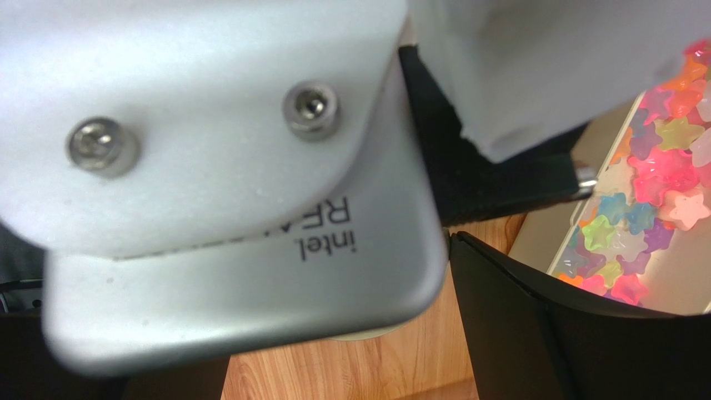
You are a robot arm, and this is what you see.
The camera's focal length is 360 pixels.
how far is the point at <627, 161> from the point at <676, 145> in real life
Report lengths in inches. 0.9in.
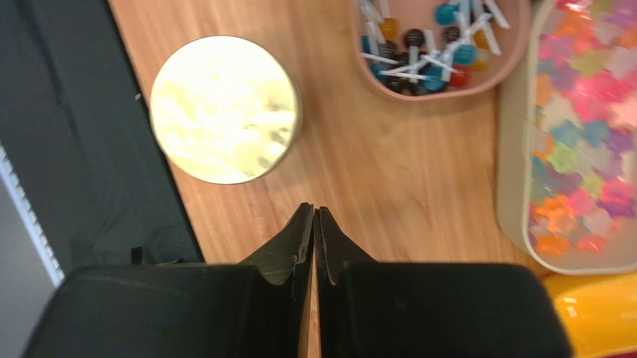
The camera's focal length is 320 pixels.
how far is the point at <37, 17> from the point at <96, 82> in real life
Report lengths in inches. 2.3in.
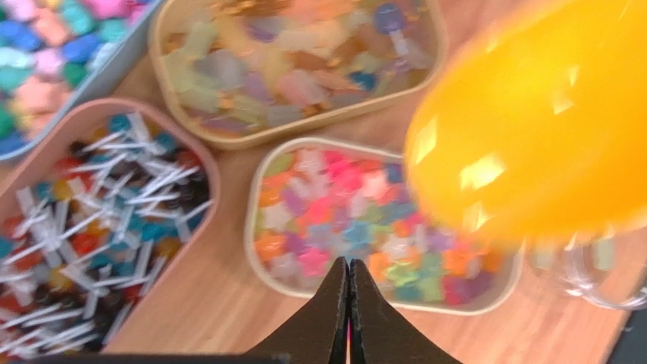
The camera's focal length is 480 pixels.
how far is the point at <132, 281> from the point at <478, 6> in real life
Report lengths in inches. 13.1in.
